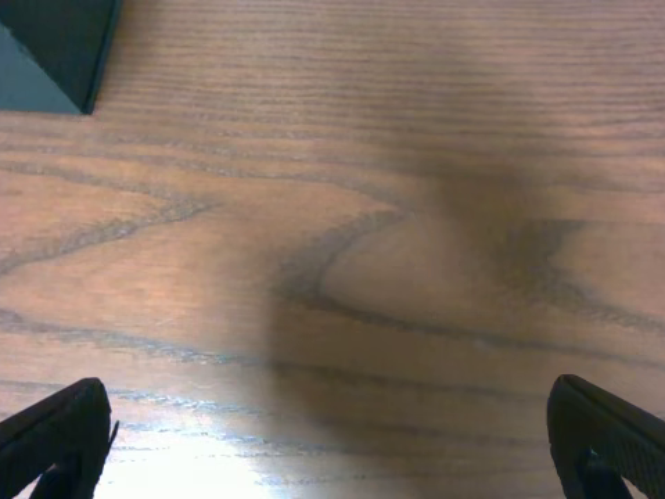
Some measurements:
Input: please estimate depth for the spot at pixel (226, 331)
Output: approx. 180 mm
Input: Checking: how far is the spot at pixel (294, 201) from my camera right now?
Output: approx. 195 mm
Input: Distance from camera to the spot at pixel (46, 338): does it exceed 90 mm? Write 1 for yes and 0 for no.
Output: 1
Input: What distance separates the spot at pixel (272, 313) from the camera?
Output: approx. 182 mm
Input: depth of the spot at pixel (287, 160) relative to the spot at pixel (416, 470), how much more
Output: approx. 33 mm
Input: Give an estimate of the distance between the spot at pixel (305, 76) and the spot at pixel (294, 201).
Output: approx. 64 mm
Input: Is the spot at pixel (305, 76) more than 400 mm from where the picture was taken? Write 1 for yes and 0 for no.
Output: 0
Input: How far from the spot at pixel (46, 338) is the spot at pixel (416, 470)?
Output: approx. 154 mm
